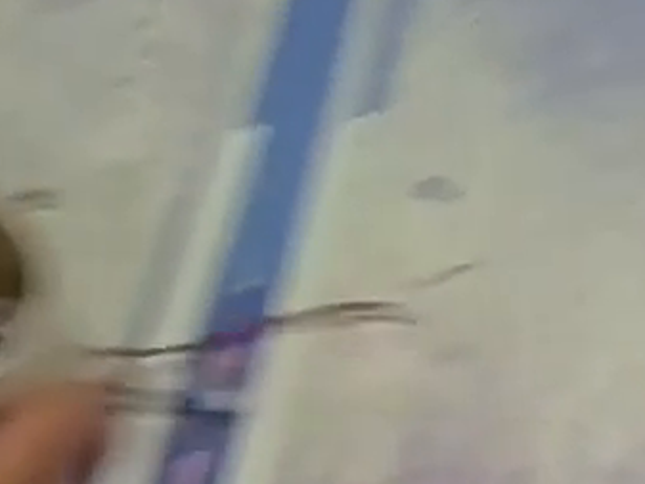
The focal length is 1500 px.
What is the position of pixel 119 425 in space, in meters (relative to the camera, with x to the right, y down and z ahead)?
(-0.050, 0.046, 0.383)

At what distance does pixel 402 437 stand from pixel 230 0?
0.518 ft

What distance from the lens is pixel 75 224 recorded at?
1.379 ft

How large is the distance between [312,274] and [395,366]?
0.04 m

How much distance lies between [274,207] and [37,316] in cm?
8.1

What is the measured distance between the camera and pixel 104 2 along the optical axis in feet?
1.53

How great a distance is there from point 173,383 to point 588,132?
0.446 ft

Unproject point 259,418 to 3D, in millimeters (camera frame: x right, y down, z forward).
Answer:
(-16, 44, 384)

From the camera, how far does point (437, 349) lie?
0.39 metres

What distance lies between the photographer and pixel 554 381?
0.38 meters

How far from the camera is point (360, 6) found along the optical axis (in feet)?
1.50

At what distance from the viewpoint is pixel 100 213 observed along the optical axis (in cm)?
42.3

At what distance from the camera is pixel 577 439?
14.67 inches

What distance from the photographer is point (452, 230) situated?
410 mm

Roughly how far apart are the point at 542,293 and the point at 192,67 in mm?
130

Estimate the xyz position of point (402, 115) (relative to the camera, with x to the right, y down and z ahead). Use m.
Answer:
(0.023, -0.037, 0.434)

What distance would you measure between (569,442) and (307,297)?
8.0cm

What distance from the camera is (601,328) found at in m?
0.39
